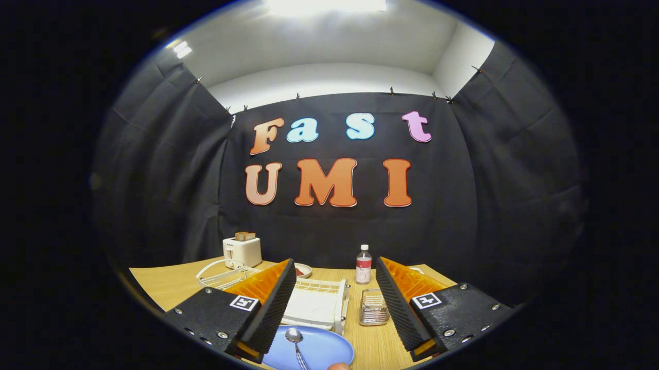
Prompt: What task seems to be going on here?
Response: Handling items on a table

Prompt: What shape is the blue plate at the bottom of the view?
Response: The blue plate looks round.

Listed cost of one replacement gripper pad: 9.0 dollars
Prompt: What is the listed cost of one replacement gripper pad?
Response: 9.0 dollars

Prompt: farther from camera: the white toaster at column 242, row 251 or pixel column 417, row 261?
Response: pixel column 417, row 261

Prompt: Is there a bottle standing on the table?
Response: Yes, there is.

